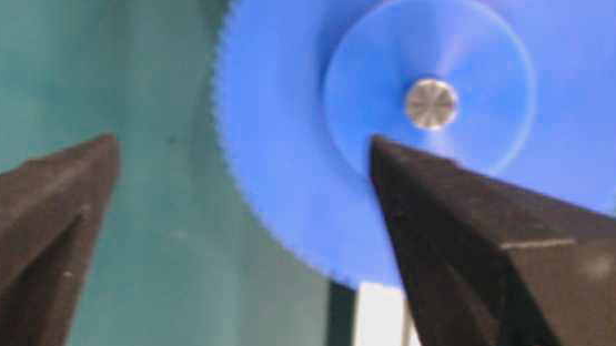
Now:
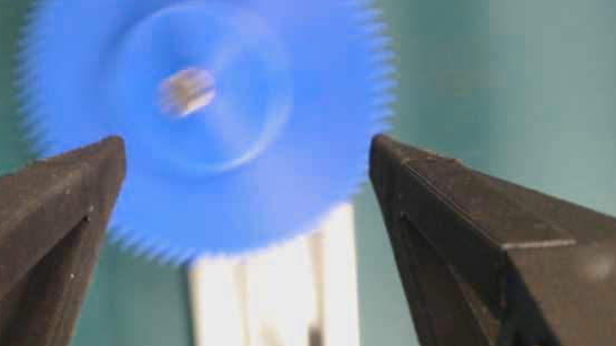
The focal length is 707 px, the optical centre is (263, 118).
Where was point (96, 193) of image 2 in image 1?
on the gripper
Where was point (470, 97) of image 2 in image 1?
out of view
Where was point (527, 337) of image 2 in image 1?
on the gripper
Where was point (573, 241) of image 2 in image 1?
on the gripper
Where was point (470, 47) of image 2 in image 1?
out of view
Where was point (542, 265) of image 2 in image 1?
on the gripper
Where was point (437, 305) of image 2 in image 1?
on the gripper
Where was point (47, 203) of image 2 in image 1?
on the gripper
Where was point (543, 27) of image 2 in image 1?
out of view
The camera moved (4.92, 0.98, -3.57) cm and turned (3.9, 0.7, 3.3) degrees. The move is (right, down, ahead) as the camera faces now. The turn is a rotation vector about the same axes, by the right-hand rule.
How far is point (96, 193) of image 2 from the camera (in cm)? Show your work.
Same point in image 1: it moves with the camera, so can't triangulate
Estimated depth ≈ 14.3 cm
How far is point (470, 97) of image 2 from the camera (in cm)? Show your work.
Same point in image 1: out of view, so can't triangulate
Estimated depth ≈ 25.0 cm
